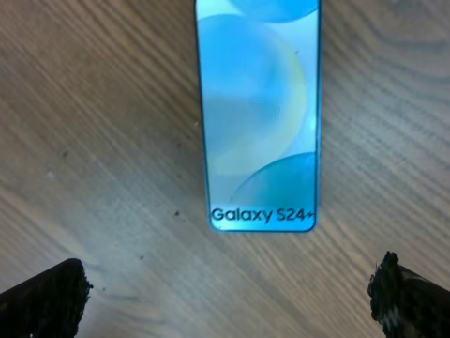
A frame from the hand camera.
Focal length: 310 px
Give the fingertip-relative position of the phone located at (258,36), gripper frame. Answer in inches. A rough figure will do.
right: 1 inch, then up: 3 inches, then forward: 5 inches
